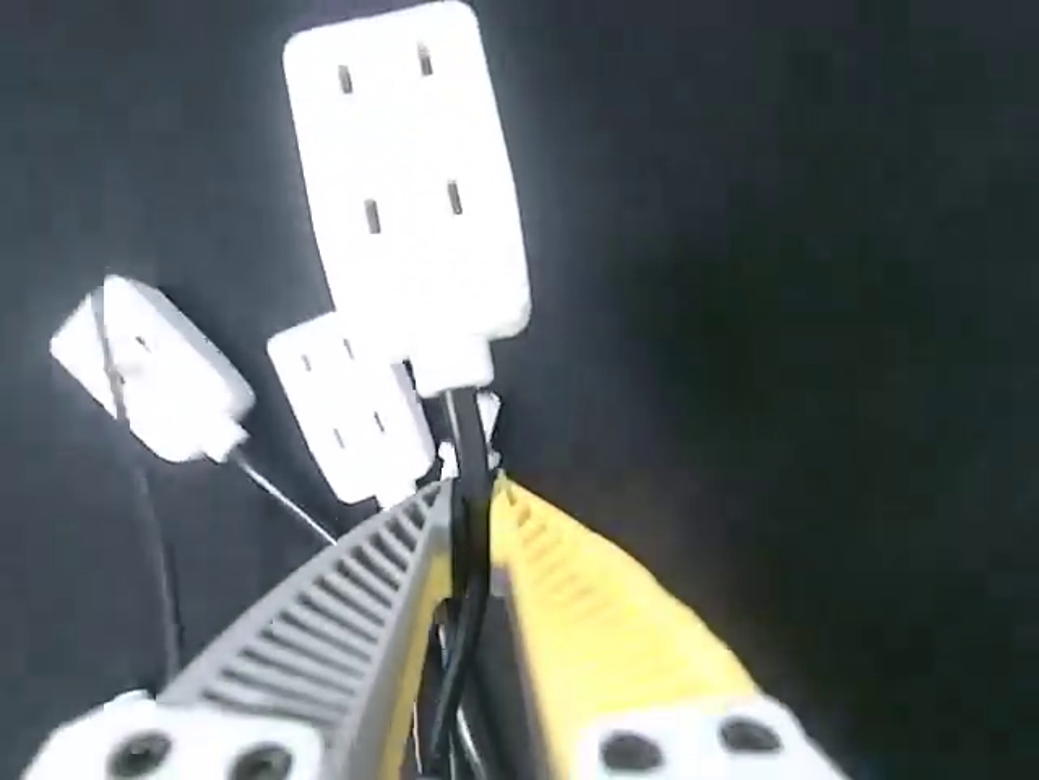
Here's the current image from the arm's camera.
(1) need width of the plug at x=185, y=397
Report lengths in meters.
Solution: 0.029 meters.
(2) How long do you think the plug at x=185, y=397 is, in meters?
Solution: 0.060 meters.
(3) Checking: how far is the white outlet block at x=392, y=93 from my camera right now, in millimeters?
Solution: 117 millimeters.
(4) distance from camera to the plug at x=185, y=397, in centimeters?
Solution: 21.0 centimeters.
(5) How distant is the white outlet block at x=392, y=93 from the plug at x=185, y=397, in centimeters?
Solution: 12.8 centimeters.
